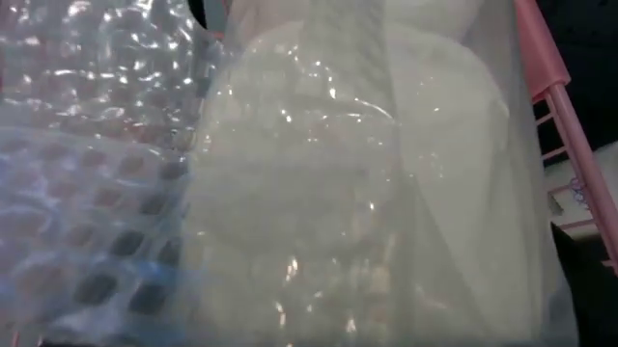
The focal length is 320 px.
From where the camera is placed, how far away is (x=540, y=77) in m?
0.17
